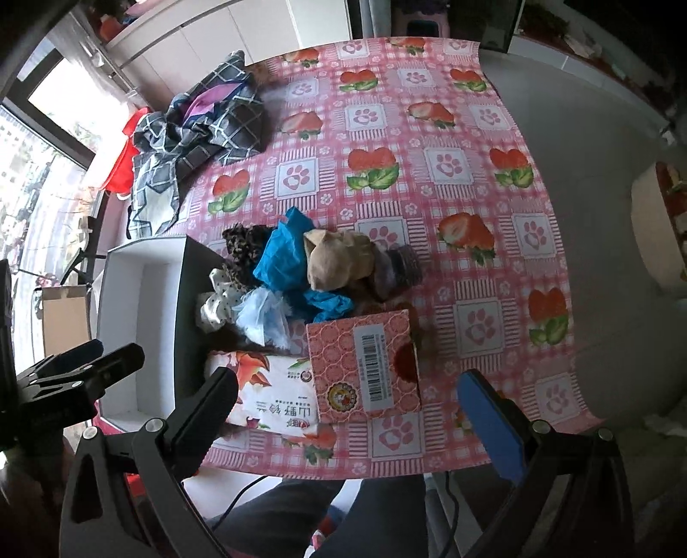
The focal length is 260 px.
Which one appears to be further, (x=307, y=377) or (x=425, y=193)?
(x=425, y=193)

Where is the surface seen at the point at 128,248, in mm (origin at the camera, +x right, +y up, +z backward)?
(-347, 72, -311)

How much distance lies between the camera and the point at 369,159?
379 millimetres

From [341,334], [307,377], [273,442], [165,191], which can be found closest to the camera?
[341,334]

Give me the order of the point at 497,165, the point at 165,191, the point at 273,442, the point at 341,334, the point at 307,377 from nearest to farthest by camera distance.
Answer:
the point at 341,334 → the point at 307,377 → the point at 273,442 → the point at 497,165 → the point at 165,191

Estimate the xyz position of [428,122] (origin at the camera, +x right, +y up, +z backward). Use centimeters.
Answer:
(14.5, 30.3, -38.3)

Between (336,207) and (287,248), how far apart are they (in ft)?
0.436

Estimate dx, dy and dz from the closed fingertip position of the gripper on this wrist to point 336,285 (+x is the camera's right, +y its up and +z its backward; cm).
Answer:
(-1.1, 4.4, -13.7)

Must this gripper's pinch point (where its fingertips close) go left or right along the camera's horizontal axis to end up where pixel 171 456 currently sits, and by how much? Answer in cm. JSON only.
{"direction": "left", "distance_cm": 5.4}

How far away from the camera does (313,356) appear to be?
0.624 ft

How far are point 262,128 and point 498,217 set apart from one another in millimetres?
449

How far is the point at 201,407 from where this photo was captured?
0.077m

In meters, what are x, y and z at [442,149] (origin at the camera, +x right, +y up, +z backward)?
(0.157, 0.238, -0.371)

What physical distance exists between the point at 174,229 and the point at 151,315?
0.527 feet

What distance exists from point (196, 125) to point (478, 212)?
19.90 inches

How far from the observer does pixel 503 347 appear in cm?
30.9

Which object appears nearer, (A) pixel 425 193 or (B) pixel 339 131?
(A) pixel 425 193

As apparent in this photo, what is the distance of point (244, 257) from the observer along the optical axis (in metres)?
0.302

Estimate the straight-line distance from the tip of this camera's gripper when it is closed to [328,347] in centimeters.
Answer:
6.2

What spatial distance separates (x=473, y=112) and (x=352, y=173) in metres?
0.284

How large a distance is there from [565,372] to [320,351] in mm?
370

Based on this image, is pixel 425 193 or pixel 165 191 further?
pixel 165 191

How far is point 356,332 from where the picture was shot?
18.8 cm

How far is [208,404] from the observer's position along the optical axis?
81mm

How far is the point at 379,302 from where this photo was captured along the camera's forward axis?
0.325 meters

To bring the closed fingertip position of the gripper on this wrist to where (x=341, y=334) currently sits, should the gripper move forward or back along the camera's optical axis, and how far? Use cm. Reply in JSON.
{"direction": "forward", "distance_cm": 6.0}

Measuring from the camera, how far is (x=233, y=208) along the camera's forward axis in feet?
1.286
